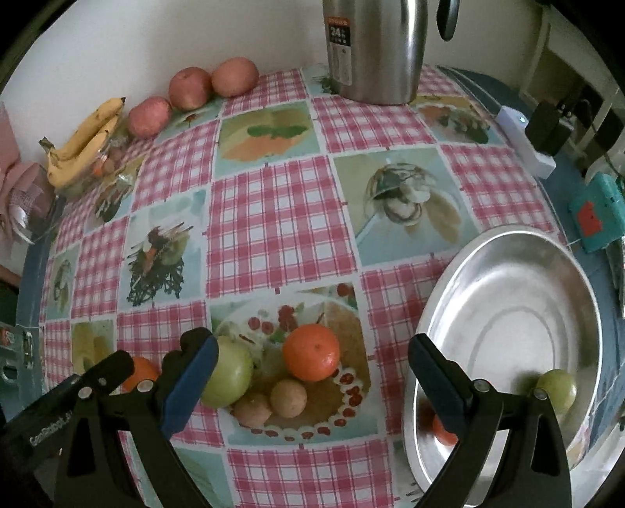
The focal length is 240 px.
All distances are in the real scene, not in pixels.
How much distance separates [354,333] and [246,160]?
0.197m

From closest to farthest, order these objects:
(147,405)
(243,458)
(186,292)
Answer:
(147,405) → (243,458) → (186,292)

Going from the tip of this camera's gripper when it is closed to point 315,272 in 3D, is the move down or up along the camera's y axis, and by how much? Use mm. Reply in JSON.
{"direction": "up", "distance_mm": 34}

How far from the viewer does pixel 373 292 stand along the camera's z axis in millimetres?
168

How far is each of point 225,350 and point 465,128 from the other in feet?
1.125

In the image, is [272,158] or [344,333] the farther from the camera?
[272,158]

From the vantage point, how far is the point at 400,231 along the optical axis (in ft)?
0.595

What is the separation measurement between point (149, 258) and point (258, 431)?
0.623 feet

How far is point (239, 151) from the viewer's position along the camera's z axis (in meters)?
0.232

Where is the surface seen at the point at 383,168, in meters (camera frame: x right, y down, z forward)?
(0.068, -0.095, 0.205)

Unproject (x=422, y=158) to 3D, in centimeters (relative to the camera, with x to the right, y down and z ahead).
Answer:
(11.1, -11.0, 20.4)

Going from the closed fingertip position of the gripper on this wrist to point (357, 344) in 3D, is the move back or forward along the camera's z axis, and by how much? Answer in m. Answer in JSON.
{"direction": "forward", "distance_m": 0.029}

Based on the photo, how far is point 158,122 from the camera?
0.881 feet

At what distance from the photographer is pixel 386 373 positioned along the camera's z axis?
149 millimetres

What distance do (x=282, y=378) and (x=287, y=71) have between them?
1.421ft

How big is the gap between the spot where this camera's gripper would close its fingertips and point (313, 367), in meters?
0.021

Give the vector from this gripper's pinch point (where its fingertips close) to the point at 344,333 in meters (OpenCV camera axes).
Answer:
(0.022, 0.009, 0.032)

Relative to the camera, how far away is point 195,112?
29.1 cm

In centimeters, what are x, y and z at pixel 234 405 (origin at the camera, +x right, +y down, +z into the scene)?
(-5.1, 9.1, 13.5)

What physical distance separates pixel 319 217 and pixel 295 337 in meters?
0.100

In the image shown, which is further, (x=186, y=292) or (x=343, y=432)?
(x=186, y=292)

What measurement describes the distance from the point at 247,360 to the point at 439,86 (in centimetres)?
43.3

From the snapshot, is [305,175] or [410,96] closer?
[305,175]

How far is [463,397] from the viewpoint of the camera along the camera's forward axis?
62 millimetres

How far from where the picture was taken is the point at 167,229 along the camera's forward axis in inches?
8.33

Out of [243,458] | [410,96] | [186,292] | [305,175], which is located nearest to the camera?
[243,458]

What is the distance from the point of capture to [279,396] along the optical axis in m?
0.133
